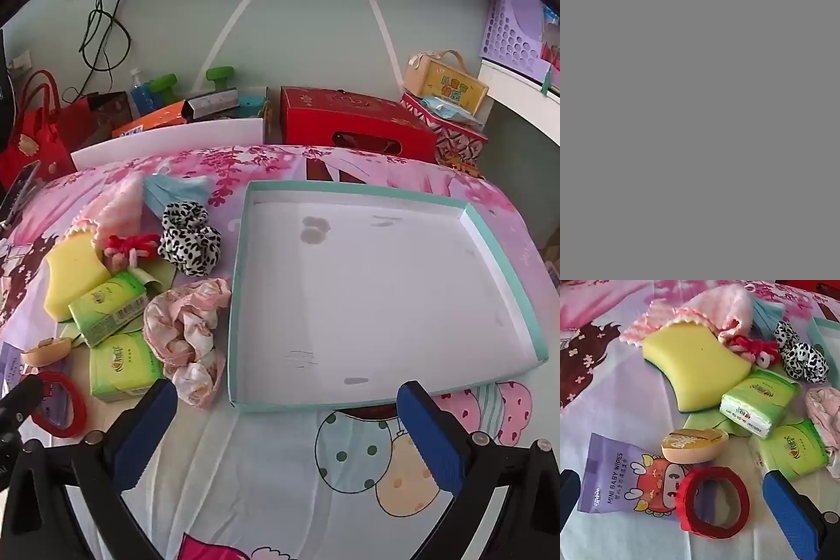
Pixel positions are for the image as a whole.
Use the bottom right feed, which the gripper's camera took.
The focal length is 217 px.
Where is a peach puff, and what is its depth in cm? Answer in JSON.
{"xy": [694, 445], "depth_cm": 14.0}
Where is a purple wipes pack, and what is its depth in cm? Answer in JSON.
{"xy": [622, 478], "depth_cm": 14.9}
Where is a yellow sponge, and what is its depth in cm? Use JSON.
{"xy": [694, 362], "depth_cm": 18.8}
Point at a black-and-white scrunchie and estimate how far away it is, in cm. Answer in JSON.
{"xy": [800, 356], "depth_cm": 18.9}
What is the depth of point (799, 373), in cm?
20.1
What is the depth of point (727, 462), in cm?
17.3
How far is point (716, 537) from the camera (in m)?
0.127
